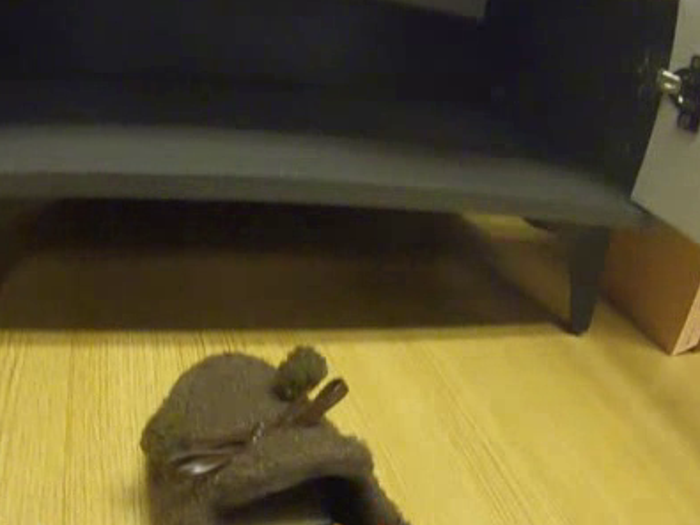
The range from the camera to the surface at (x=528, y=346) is 46cm.
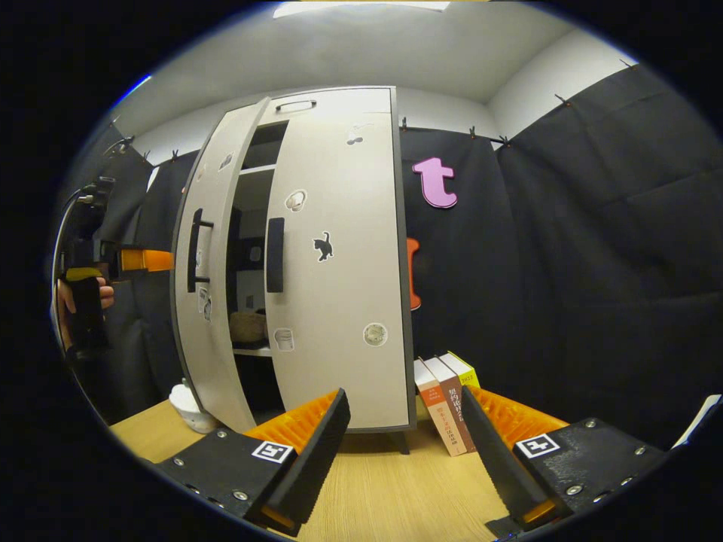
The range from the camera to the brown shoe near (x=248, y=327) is 48cm.
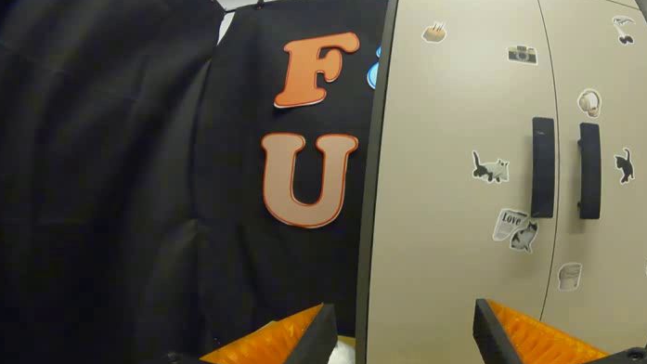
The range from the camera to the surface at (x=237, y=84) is 117cm.
